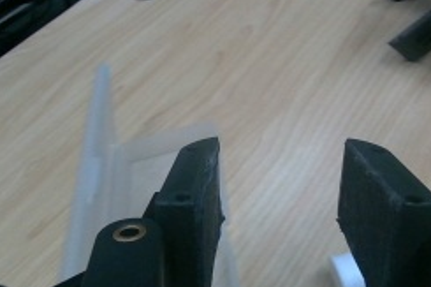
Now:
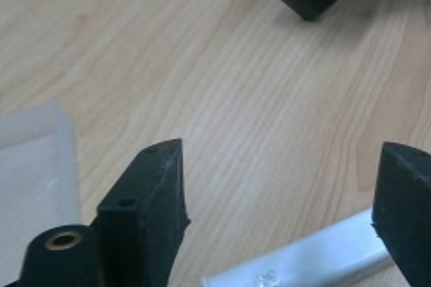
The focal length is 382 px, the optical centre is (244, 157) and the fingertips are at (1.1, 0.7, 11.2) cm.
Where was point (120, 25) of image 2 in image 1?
[251, 61]
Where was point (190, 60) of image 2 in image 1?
[310, 91]
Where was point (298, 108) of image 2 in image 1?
[401, 134]
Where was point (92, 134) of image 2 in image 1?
[233, 146]
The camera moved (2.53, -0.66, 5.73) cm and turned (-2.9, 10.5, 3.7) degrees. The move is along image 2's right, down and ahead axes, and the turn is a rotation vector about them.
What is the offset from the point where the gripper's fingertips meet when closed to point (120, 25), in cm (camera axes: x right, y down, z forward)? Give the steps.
Match in image 1: (251, 61)
Lens distortion: small
Corrected for the turn = (251, 61) rotated by (2.9, -10.5, -3.7) degrees = (173, 41)
Shift in x = 173 - 120 = 53 px
Pixels from centre = 173 - 244 = -71 px
Depth = (focal length × move right - pixels from centre × move ahead) / shift = (382 × 2.53 - (-71) × 5.73) / 53 = (966.46 - (-406.83)) / 53 = 1373.29 / 53 = 25.9 cm
Right of the camera = (x - centre x) × depth / focal length = (120 - 244) × 25.9 / 382 = -8.4 cm
Down from the camera = (y - centre y) × depth / focal length = (25 - 157) × 25.9 / 382 = -8.9 cm
Offset = (right, down, depth) - fingertips = (-8.4, -8.9, 25.9) - (1.1, 0.7, 11.2) = (-9.5, -9.6, 14.7) cm
Is that point where the fingertips would close? no
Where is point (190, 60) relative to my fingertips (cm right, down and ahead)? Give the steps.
Match in image 1: (310, 91)
Lens distortion: small
Corrected for the turn = (310, 91) rotated by (2.9, -10.5, -3.7) degrees = (235, 70)
Shift in x = 235 - 190 = 45 px
Pixels from centre = 235 - 244 = -9 px
Depth = (focal length × move right - pixels from centre × move ahead) / shift = (382 × 2.53 - (-9) × 5.73) / 45 = (966.46 - (-51.57)) / 45 = 1018.03 / 45 = 22.6 cm
Right of the camera = (x - centre x) × depth / focal length = (190 - 244) × 22.6 / 382 = -3.2 cm
Down from the camera = (y - centre y) × depth / focal length = (60 - 157) × 22.6 / 382 = -5.7 cm
Offset = (right, down, depth) - fingertips = (-3.2, -5.7, 22.6) - (1.1, 0.7, 11.2) = (-4.3, -6.4, 11.4) cm
Is that point where the fingertips would close? no
